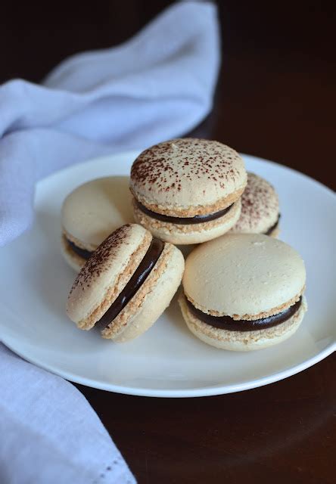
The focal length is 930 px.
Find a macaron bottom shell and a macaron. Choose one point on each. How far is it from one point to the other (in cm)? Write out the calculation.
Macaron bottom shell: pixel (241, 336), depth: about 33.8 cm
Macaron: pixel (244, 291), depth: about 33.4 cm
Difference in the image plane: about 1.7 cm
Depth difference = 33.8 - 33.4 = 0.4 cm
Distance = sqrt(difference in the image plane^2 + depth difference^2) = sqrt(1.7^2 + 0.4^2) = 1.7 cm
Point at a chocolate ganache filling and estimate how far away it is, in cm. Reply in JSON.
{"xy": [244, 323], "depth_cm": 33.6}
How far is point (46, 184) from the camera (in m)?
0.441
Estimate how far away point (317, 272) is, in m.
0.382
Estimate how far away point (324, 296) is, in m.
0.369
